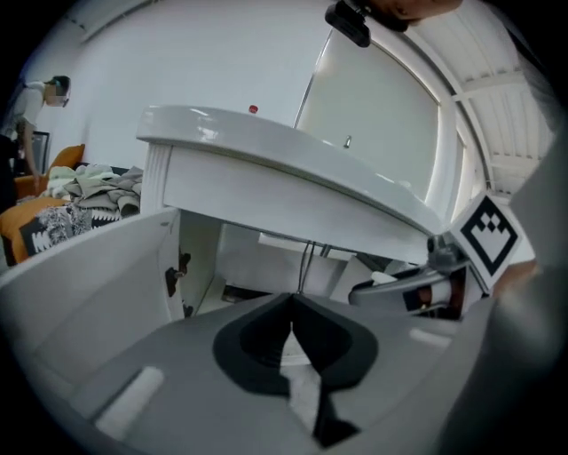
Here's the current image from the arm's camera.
the spot at (x=335, y=136) depth value: 74.2 cm.
sensor-to-spot at (x=234, y=134) distance: 12.6 cm.
farthest of the spot at (x=233, y=179) and the spot at (x=382, y=149): The spot at (x=382, y=149).
the spot at (x=193, y=150) camera range: 14.6 cm.
line length the spot at (x=193, y=150) to the spot at (x=234, y=134): 7.1 cm.
